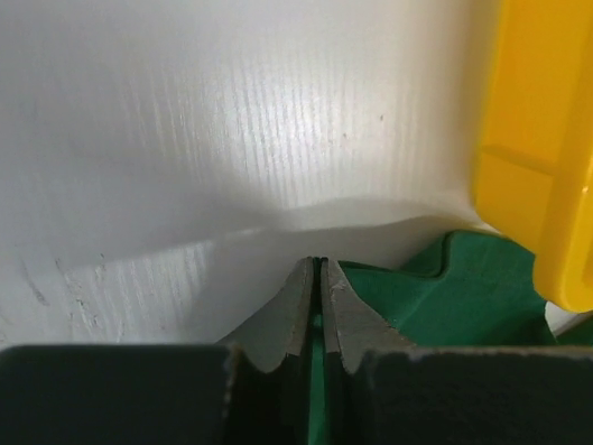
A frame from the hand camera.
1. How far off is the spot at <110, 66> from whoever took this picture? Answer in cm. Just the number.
13
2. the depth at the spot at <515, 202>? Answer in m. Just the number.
0.17
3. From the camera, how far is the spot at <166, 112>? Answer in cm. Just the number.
14
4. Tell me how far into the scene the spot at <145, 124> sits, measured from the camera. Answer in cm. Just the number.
14
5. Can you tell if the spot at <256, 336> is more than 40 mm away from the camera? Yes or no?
Yes.
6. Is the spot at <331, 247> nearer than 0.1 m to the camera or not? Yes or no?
No.
